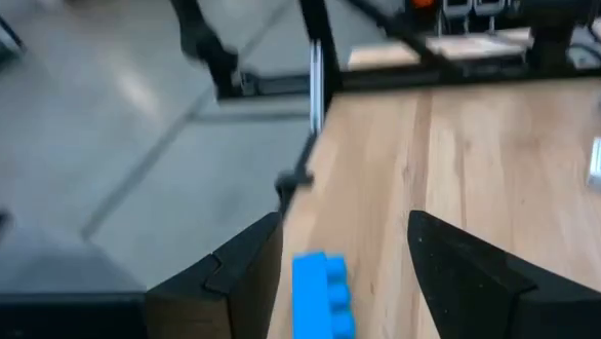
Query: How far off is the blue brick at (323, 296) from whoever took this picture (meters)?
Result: around 0.330 m
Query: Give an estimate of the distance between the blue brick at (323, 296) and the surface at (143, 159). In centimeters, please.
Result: around 230.2 cm
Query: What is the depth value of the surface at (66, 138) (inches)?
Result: around 113.6 in
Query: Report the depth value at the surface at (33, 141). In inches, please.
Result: around 118.4 in
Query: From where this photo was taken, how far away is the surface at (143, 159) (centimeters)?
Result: around 233.5 cm
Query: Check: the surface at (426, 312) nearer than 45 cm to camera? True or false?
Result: true
